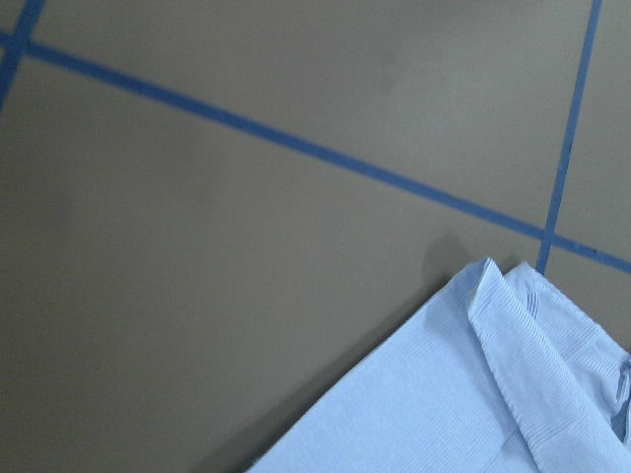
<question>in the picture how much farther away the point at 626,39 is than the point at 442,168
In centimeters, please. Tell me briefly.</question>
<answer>Relative to the point at 442,168, the point at 626,39 is further back by 5.9 cm.</answer>
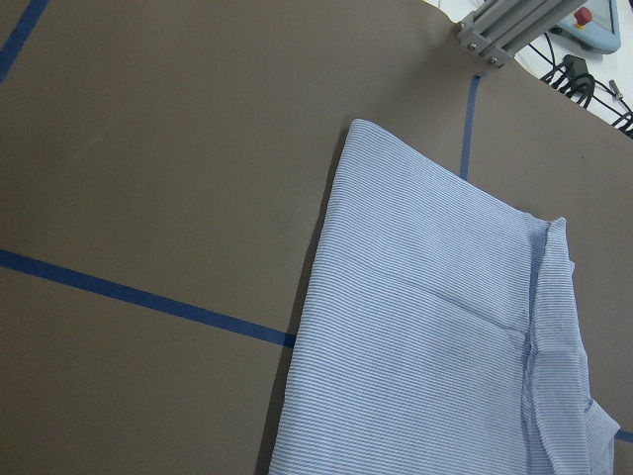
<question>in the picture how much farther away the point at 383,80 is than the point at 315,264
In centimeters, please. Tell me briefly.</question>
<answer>Relative to the point at 315,264, the point at 383,80 is further back by 8.9 cm.</answer>
